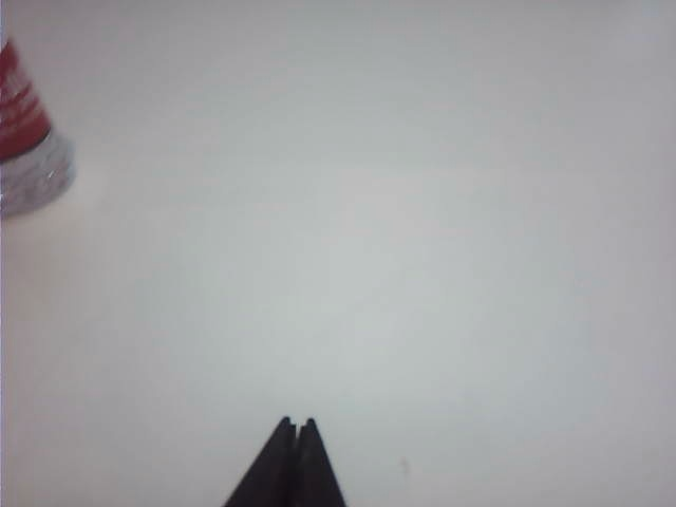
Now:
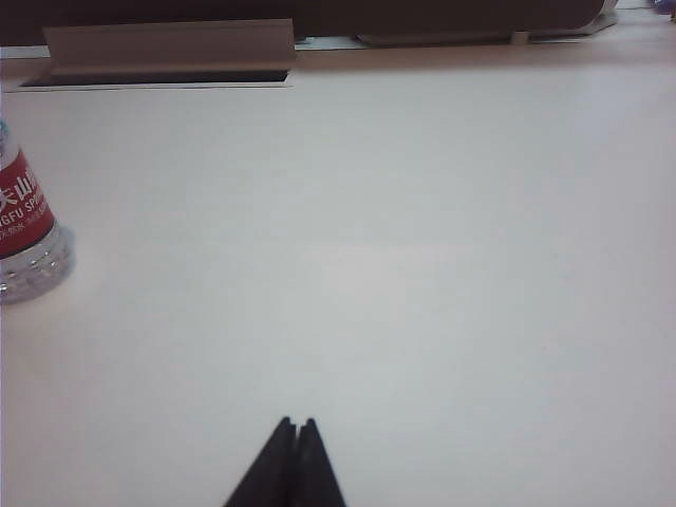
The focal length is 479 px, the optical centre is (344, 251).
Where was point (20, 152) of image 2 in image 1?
[9, 45]
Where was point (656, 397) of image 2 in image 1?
out of view
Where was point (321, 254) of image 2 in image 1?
[342, 175]
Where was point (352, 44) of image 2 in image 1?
out of view
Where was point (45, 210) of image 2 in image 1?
[40, 114]
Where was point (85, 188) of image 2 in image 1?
[83, 96]
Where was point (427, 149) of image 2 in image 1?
[459, 65]
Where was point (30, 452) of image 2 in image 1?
[31, 372]
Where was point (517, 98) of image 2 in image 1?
[559, 12]
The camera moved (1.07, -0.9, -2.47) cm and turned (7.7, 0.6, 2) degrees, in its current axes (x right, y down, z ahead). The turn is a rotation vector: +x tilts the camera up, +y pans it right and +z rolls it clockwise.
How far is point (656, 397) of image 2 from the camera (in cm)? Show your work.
Match in image 1: out of view, so can't triangulate
Estimated depth ≈ 23.1 cm
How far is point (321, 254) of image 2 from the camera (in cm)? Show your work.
Match in image 1: (342, 175)
Lens distortion: small
Without the rotation = (342, 175) rotated by (-7.7, -0.6, -2) degrees = (336, 240)
Parallax in x = 336 − 321 = 15 px
Pixels from centre = 336 − 344 = -8 px
Depth = (focal length × move right − pixels from centre × move ahead) / parallax = (479 × 1.07 − (-8) × (-2.47)) / 15 = (512.53 − 19.76) / 15 = 492.77 / 15 = 32.9 cm
